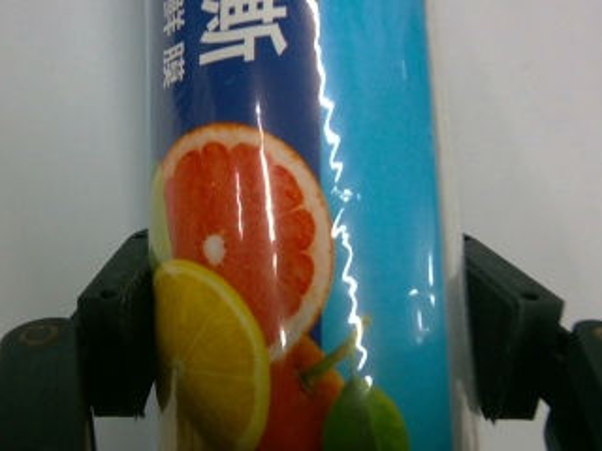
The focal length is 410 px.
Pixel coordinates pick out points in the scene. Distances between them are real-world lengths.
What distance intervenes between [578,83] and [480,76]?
0.137ft

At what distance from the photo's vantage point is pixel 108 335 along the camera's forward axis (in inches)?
2.42

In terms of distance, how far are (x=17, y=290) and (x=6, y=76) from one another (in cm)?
5.9

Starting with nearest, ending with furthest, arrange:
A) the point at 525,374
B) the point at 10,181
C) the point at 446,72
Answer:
the point at 525,374 → the point at 10,181 → the point at 446,72

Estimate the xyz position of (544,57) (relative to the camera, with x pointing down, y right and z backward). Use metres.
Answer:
(-0.062, 0.089, -0.159)

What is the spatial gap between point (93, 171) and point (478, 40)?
138mm

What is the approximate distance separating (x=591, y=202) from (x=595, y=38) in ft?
0.207

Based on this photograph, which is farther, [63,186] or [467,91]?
[467,91]

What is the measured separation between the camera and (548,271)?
15.2 cm

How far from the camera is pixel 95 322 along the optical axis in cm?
6.0

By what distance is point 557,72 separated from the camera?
16.0 centimetres

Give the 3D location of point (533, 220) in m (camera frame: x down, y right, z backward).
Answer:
(-0.002, 0.081, -0.152)

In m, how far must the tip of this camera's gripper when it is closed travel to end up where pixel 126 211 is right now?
0.049

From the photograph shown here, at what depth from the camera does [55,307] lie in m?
0.103

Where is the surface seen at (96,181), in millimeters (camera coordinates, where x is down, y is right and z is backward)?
(-12, -58, -110)

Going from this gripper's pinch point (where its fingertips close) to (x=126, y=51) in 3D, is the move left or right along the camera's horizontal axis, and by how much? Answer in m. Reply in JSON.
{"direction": "left", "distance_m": 0.049}

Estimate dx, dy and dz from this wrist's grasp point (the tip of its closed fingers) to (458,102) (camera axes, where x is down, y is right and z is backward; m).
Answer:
(-0.051, 0.056, -0.034)

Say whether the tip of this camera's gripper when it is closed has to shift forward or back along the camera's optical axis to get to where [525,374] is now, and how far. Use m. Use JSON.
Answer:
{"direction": "back", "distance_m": 0.039}

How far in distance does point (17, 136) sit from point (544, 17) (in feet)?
0.605

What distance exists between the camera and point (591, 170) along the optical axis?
16.1 centimetres

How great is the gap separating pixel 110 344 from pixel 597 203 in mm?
172

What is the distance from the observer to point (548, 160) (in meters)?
0.156

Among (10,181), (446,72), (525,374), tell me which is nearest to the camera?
(525,374)

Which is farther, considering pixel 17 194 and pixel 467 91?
pixel 467 91

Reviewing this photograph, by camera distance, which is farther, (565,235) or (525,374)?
(565,235)

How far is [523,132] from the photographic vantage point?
15.4 centimetres

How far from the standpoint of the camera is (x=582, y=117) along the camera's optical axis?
0.162 metres
